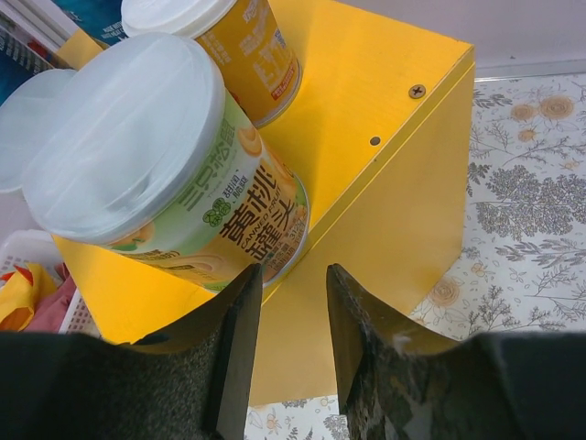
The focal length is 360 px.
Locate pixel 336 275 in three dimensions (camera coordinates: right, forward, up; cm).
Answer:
(1.4, 12.4, -1.8)

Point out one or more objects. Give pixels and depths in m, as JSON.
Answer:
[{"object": "counter", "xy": [385, 110], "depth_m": 0.177}, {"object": "short can", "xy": [175, 175], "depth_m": 0.095}]

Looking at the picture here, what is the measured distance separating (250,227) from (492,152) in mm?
484

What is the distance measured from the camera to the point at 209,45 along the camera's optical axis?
0.501 feet

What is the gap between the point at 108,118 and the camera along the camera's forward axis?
10.8cm

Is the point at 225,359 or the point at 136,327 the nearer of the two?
the point at 225,359

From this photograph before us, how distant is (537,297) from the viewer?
1.373 ft

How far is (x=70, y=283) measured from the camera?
0.621 m

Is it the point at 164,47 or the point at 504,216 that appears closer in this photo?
the point at 164,47

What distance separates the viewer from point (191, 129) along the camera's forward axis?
9.7 centimetres

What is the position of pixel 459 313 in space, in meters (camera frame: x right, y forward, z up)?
(0.203, 0.444, -0.111)

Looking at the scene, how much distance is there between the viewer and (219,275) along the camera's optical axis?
0.465 feet

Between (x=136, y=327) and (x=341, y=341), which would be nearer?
(x=341, y=341)

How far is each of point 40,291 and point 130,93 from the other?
65.9cm

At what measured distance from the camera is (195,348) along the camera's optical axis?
6.3 cm

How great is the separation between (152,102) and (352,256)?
144 millimetres

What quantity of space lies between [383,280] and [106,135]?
0.234 meters

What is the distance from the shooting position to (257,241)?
0.458 ft
